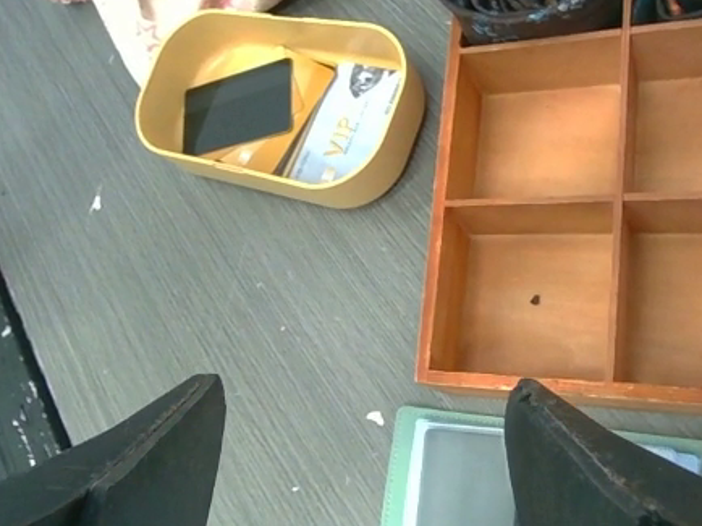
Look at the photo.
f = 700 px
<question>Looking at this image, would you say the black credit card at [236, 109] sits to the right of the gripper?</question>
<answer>No.</answer>
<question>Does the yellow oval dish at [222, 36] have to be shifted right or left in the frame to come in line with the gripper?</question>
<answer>Right.</answer>
